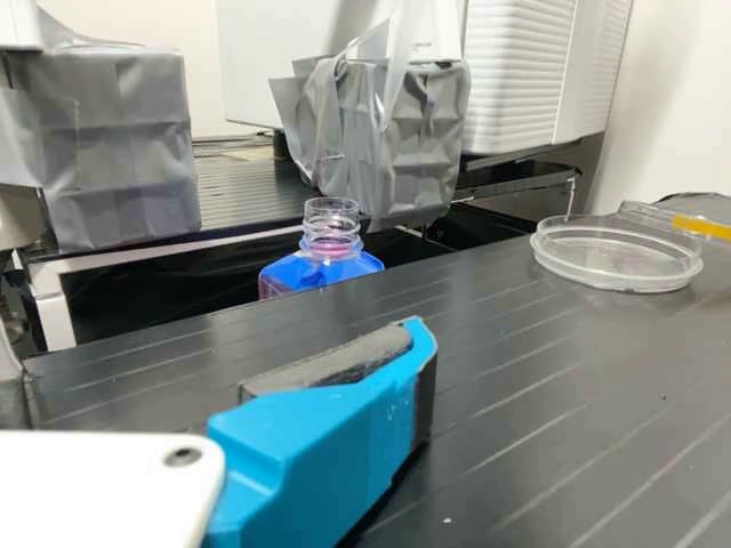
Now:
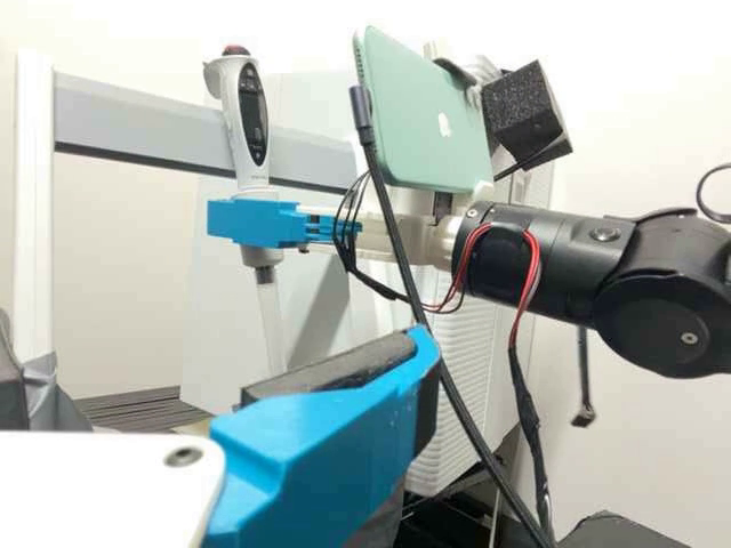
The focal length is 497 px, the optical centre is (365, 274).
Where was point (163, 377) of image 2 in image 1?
[215, 127]
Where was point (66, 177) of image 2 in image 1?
out of view
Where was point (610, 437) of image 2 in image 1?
[714, 132]
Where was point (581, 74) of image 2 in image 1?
out of view
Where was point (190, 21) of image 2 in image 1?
out of view
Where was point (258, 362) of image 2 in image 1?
[297, 48]
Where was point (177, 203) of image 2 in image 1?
out of view
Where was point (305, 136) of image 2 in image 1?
out of view
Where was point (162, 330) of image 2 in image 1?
[205, 74]
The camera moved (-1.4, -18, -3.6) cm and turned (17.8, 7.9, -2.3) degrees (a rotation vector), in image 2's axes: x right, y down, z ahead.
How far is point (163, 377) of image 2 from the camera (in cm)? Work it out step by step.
In image 1: (215, 127)
Lens distortion: small
With the camera's turn undone = (215, 127) rotated by (-17.8, -7.9, 2.3) degrees = (148, 275)
Parallax in y = 275 - 377 = -102 px
Pixels from centre = 275 - 274 = 1 px
Depth = (focal length · move down - pixels from centre · move ahead) / parallax = (497 · (-18) - 1 · (-3.6)) / (-102) = (-8946 - (-3.6)) / (-102) = -8942.4 / (-102) = 87.7 cm
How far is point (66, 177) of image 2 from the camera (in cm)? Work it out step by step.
In image 1: out of view, so can't triangulate
Depth by eye ≈ 76.9 cm
